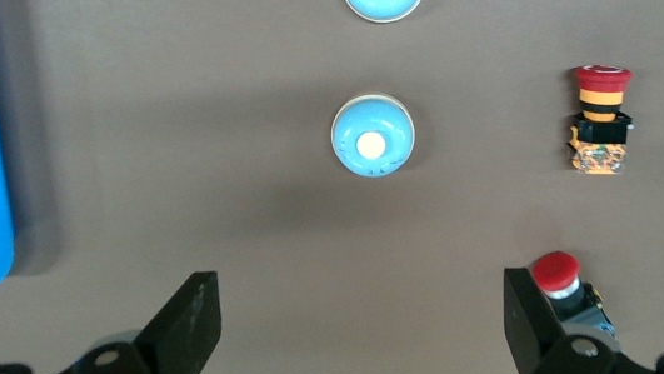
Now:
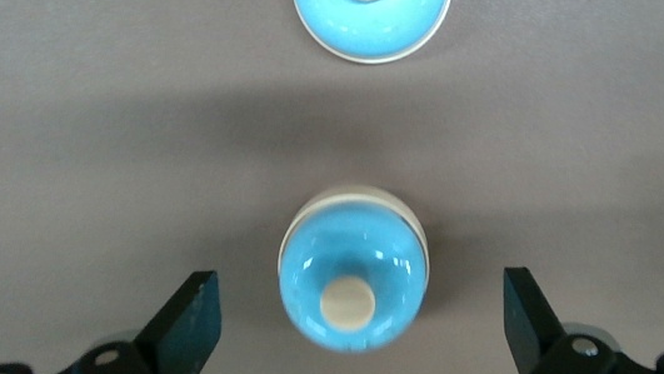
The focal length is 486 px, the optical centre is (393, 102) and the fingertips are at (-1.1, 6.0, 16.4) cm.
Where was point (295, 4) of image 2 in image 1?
out of view
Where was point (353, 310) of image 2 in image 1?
[374, 150]
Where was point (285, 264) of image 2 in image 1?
[336, 132]
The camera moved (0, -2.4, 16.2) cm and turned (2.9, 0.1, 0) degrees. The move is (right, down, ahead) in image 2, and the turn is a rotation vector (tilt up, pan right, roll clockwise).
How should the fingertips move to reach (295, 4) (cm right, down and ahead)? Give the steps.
Same point in image 1: out of view, so can't triangulate
Estimated depth ≈ 18.2 cm
Right of the camera = (x − centre x) × depth ÷ focal length = (295 − 393) × 18.2 ÷ 486 = -3.7 cm
Down from the camera = (y − centre y) × depth ÷ focal length = (4 − 102) × 18.2 ÷ 486 = -3.7 cm
From the fingertips = (right, down, depth) − fingertips = (-3.7, -3.7, 18.2) − (-1.1, 6.0, 16.4) = (-2.6, -9.7, 1.8) cm
If I closed now, would that point be between the fingertips? no
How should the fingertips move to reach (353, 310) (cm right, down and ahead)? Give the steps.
Same point in image 1: (374, 150)
Lens distortion: small
Without the rotation = (374, 150) rotated by (-2.9, -0.1, 0) degrees = (373, 175)
Shift in y = 175 − 310 = -135 px
Pixels from centre = 175 − 102 = 73 px
Depth = (focal length × move down − pixels from centre × move ahead) ÷ shift = (486 × (-2.4) − 73 × 16.2) ÷ (-135) = (-1166.4 − 1182.6) ÷ (-135) = -2349 ÷ (-135) = 17.4 cm
Right of the camera = (x − centre x) × depth ÷ focal length = (353 − 393) × 17.4 ÷ 486 = -1.4 cm
Down from the camera = (y − centre y) × depth ÷ focal length = (310 − 102) × 17.4 ÷ 486 = 7.4 cm
From the fingertips = (right, down, depth) − fingertips = (-1.4, 7.4, 17.4) − (-1.1, 6.0, 16.4) = (-0.3, 1.4, 1.0) cm
If I closed now, would that point be between the fingertips? maybe
